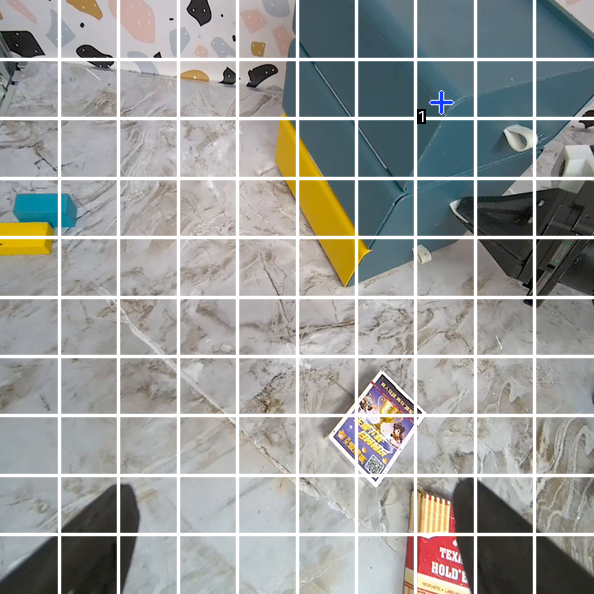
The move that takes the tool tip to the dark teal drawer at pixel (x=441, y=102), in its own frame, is 0.092 m right, 0.101 m up and 0.177 m forward.
